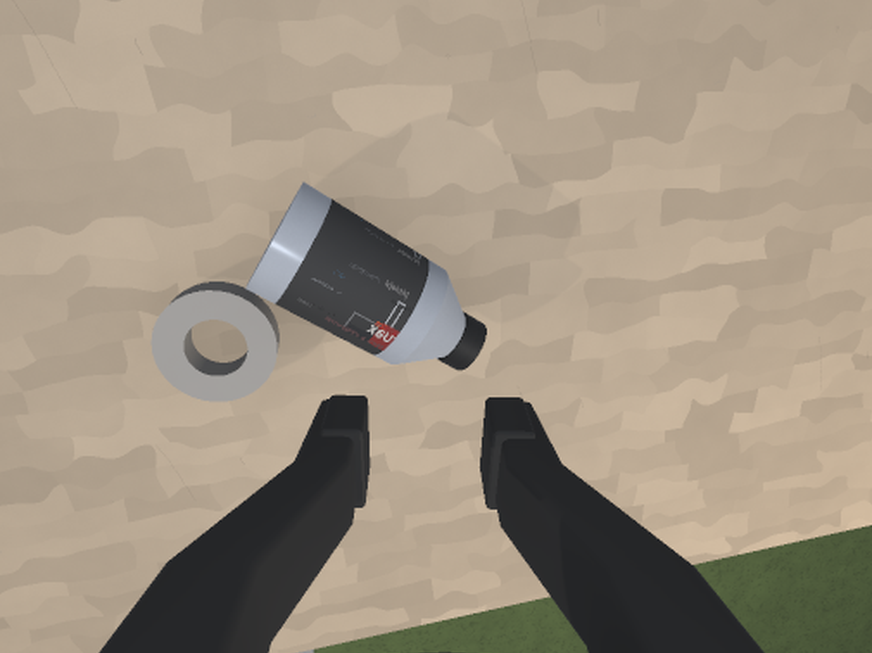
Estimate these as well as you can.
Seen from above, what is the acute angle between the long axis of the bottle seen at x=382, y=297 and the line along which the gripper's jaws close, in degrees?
32 degrees.

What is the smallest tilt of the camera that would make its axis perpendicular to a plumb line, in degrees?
67 degrees.

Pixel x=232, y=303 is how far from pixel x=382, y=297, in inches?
3 inches.

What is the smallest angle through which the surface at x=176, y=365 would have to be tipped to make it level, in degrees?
1 degree.

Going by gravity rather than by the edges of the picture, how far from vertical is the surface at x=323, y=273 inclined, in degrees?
88 degrees.

